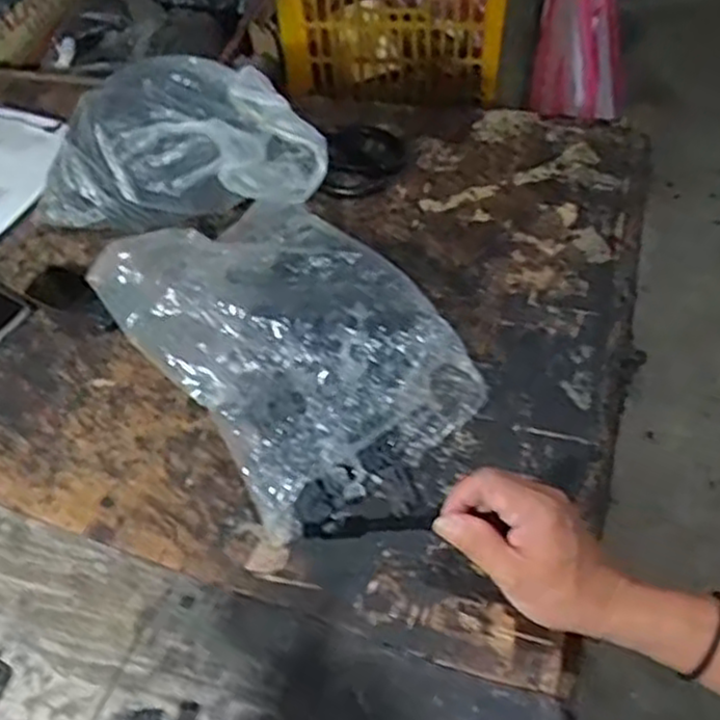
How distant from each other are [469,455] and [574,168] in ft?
1.124

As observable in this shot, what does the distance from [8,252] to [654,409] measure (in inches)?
45.79

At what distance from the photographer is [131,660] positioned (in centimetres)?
51.6

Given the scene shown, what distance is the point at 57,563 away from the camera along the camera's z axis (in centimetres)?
56.8

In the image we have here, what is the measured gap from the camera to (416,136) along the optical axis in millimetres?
836

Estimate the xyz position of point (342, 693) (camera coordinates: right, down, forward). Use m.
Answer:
(-0.011, 0.209, 0.485)

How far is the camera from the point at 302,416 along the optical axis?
0.573 metres

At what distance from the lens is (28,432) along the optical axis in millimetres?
648

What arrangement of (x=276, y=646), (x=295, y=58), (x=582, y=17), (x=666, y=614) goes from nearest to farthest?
(x=666, y=614) → (x=276, y=646) → (x=582, y=17) → (x=295, y=58)

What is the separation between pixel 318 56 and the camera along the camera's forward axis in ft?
3.369

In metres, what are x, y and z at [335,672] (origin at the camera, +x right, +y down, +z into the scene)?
(-0.016, 0.199, 0.494)

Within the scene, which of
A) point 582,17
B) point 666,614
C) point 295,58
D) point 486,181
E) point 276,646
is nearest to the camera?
point 666,614

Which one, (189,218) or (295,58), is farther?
(295,58)

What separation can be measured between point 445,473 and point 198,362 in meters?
0.218

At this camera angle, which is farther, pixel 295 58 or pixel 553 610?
pixel 295 58

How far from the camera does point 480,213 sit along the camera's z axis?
0.741 m

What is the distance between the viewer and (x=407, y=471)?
580 mm

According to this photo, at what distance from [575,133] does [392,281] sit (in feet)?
0.969

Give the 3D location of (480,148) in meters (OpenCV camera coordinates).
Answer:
(0.128, -0.224, 0.816)

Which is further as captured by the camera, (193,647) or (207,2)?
(207,2)

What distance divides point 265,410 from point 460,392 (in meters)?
0.155

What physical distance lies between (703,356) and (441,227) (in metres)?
0.983

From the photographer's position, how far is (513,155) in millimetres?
792
